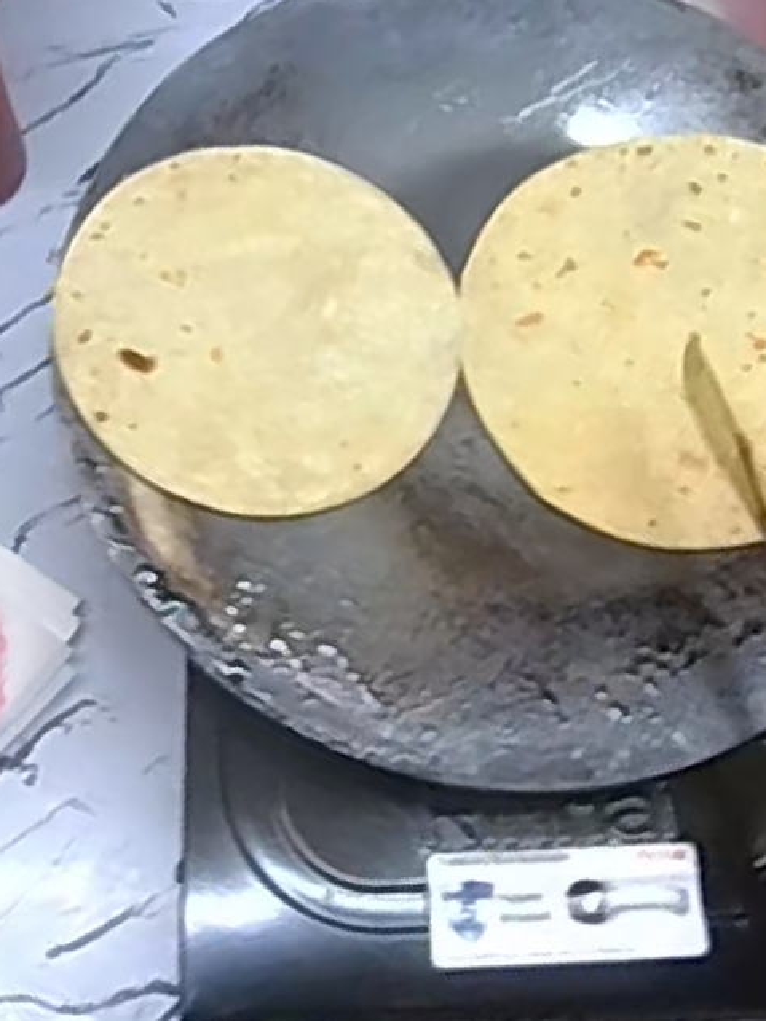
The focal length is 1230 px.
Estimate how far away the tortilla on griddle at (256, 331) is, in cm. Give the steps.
Opposite edges: (52, 331), (459, 331)
True span ≈ 15.5 cm
Span in the image = 459 - 52 = 407 px
Depth = focal length * true span / span in the image = 1230 * 15.5 / 407 = 46.8 cm
